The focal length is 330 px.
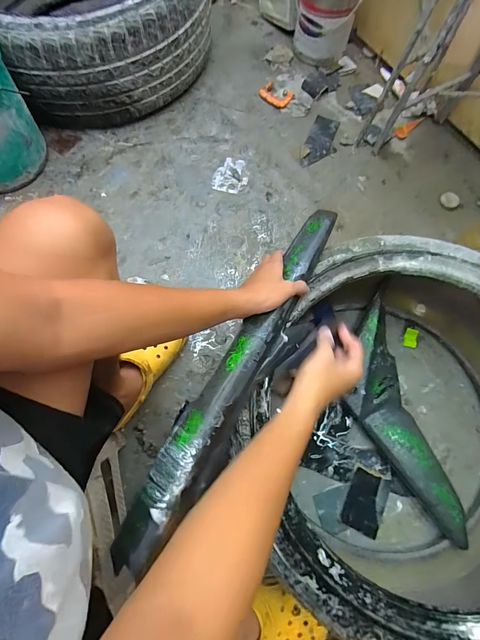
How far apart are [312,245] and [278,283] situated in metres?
0.112

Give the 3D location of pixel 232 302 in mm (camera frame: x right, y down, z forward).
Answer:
(-9, -23, 407)

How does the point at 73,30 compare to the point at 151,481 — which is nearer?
the point at 151,481

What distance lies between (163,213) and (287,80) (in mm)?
580

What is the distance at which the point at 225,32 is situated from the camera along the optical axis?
3.232 feet

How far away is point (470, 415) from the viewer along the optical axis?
697 mm

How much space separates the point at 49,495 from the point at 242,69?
116.6 centimetres

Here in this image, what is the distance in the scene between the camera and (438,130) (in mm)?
911

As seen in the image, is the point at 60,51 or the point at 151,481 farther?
the point at 60,51

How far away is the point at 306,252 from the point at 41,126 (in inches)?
32.40

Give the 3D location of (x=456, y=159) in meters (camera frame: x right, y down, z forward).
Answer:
(0.595, -0.444, 0.897)

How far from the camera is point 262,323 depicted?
461mm

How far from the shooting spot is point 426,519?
0.644m

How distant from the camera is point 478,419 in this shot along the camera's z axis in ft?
2.276

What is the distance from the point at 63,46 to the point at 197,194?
0.407 meters

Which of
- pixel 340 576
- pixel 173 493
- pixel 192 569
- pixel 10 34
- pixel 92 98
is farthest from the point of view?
pixel 92 98

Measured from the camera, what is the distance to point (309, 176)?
0.865 metres

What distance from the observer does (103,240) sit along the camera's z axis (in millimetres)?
342

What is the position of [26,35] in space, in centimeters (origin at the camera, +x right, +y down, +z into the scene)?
(-44.4, -59.1, 64.1)

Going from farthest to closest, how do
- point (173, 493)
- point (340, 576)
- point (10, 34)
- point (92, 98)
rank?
point (92, 98) > point (10, 34) > point (340, 576) > point (173, 493)

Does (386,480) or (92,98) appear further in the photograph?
(92,98)

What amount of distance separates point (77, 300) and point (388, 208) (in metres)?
0.819

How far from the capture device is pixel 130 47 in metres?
0.703
